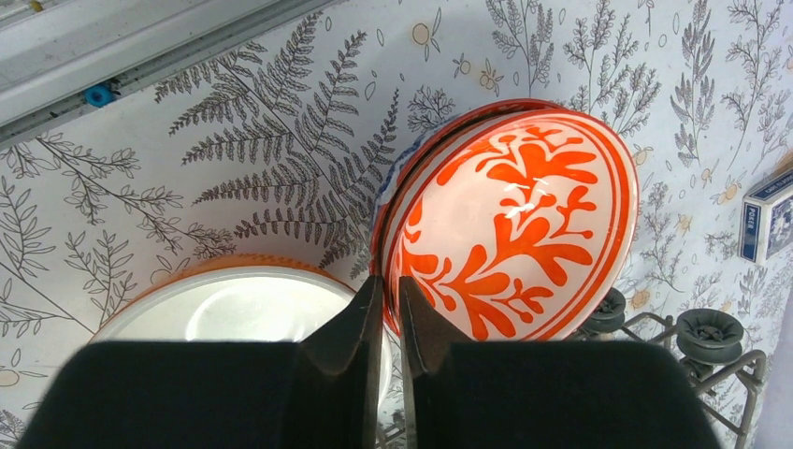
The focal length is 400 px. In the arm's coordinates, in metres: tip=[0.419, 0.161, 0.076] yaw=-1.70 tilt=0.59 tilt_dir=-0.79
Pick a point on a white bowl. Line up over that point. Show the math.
White bowl: pixel (234, 304)
Going straight down, the gripper lands at: (392, 279)
Offset right in the picture ~ -0.058 m
Offset up in the picture ~ -0.030 m
Picture right, in the arm's axes = (cos(yaw), sin(yaw)) = (cos(-1.70), sin(-1.70)) = (-0.129, -0.992)
Picture up, in the arm's axes = (-sin(yaw), cos(yaw)) = (0.992, -0.129)
Move = offset right * picture right + offset up * picture up = -0.058 * (-0.129, -0.992) + (-0.030) * (0.992, -0.129) = (-0.022, 0.061) m
Target = tip + move = (0.419, 0.161) + (-0.022, 0.061) = (0.397, 0.222) m
Distance to move = sqrt((-0.022)**2 + 0.061**2) = 0.065 m
Lined up before the move (within 0.02 m)? 0.065 >= 0.02, so no
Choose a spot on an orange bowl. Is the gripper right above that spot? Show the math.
Orange bowl: pixel (524, 224)
Going straight down, the gripper lands at: (392, 279)
Offset right in the picture ~ 0.074 m
Offset up in the picture ~ 0.003 m
Picture right, in the arm's axes = (cos(yaw), sin(yaw)) = (cos(-1.70), sin(-1.70)) = (-0.129, -0.992)
Picture up, in the arm's axes = (-sin(yaw), cos(yaw)) = (0.992, -0.129)
Move = offset right * picture right + offset up * picture up = 0.074 * (-0.129, -0.992) + 0.003 * (0.992, -0.129) = (-0.007, -0.074) m
Target = tip + move = (0.419, 0.161) + (-0.007, -0.074) = (0.412, 0.087) m
Distance to move = sqrt((-0.007)**2 + (-0.074)**2) = 0.074 m
Lined up (within 0.02 m)? 0.074 >= 0.02, so no
